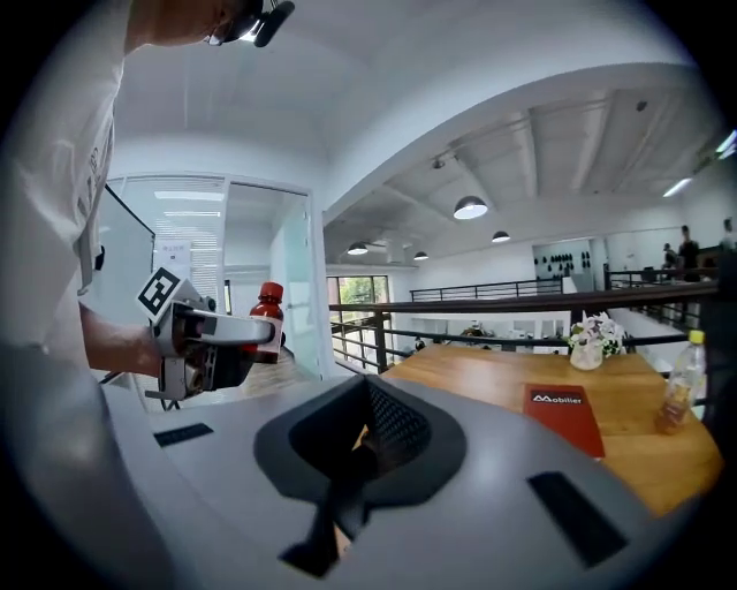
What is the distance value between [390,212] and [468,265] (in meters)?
3.604

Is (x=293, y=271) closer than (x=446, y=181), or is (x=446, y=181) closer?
(x=293, y=271)

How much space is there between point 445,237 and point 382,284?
305.8 cm

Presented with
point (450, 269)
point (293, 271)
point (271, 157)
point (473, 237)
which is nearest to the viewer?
point (271, 157)

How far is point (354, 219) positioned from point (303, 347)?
403.2cm

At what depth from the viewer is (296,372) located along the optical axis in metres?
2.384

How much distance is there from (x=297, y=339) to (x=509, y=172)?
18.309 feet

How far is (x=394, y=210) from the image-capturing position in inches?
180.47

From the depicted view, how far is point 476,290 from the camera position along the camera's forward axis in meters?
5.744

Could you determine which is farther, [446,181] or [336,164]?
[446,181]

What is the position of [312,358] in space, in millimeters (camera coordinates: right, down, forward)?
(-682, 810, 1939)

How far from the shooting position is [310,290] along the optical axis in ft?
6.169

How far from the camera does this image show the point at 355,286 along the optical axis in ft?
21.426

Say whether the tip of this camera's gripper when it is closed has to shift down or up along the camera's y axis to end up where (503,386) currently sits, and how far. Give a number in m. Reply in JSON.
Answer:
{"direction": "down", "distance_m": 0.240}

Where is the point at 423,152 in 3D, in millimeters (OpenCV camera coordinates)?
(412, -1068, 1088)

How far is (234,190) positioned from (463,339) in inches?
100.17

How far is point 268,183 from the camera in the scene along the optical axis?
153.0cm

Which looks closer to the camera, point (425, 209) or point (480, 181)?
point (480, 181)

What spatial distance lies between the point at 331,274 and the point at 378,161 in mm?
4717

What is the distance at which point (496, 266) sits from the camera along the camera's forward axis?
5.243 meters

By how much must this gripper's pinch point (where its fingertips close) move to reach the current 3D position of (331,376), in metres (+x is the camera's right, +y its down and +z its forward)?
(-0.435, 0.922, 1.738)

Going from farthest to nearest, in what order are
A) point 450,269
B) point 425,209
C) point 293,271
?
point 450,269, point 425,209, point 293,271

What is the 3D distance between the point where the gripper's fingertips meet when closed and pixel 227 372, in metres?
0.199

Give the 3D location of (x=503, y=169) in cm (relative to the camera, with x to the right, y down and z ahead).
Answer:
(308.0, -279.0, 287.3)

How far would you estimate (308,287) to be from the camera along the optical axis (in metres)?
1.915

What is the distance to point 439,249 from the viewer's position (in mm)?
6442

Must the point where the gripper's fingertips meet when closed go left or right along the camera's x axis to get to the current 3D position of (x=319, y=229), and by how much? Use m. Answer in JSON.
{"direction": "left", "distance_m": 0.581}
